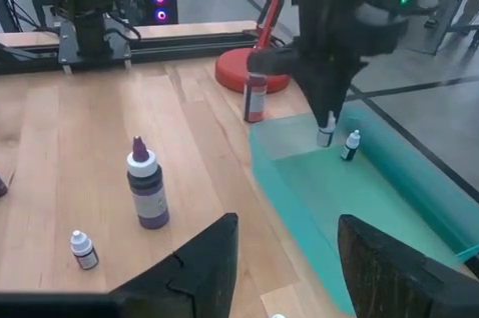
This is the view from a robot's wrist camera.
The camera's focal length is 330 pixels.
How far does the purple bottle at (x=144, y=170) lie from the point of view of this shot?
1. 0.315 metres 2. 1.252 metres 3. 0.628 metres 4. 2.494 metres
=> 1
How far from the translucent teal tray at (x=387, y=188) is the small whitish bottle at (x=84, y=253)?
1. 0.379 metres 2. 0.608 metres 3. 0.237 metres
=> 1
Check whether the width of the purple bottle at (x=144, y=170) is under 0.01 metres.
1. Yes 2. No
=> 2
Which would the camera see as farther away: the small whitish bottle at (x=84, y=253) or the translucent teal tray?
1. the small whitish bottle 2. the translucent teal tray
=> 2
